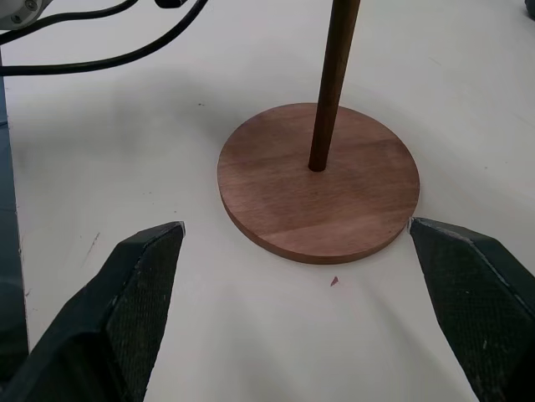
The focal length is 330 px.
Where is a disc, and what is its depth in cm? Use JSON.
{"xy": [335, 215], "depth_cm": 21.1}
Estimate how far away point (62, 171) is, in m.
0.24
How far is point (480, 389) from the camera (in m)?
0.07
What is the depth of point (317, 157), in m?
0.22
